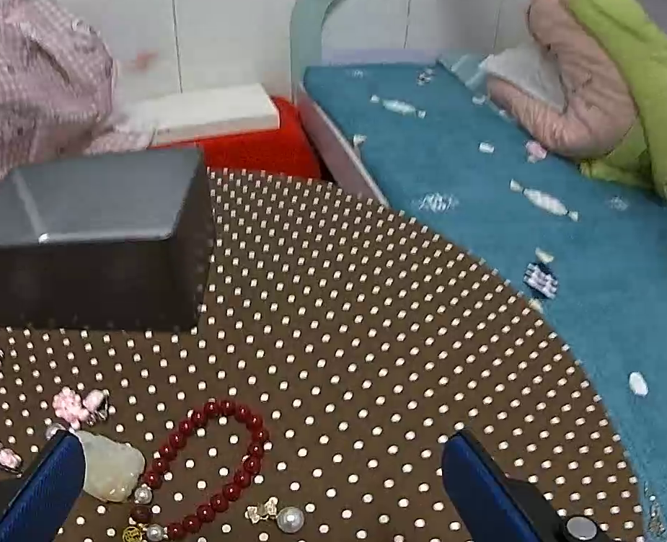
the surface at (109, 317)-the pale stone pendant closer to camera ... the pale stone pendant
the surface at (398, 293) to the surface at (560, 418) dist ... 125 mm
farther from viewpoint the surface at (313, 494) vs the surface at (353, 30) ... the surface at (353, 30)
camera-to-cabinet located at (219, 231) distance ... not in this picture
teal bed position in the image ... (624, 303)
